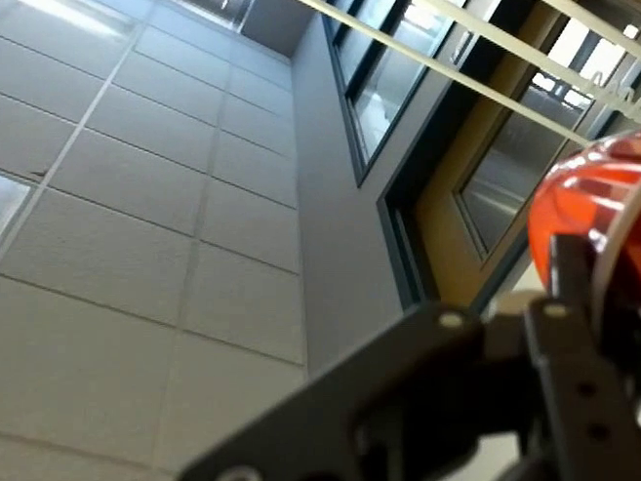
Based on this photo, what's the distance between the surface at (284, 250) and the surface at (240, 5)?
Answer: 2.7 m
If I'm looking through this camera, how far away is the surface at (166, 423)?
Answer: 2.1 m
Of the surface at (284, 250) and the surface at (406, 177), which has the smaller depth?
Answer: the surface at (284, 250)
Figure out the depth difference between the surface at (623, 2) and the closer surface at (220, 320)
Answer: 0.5 m
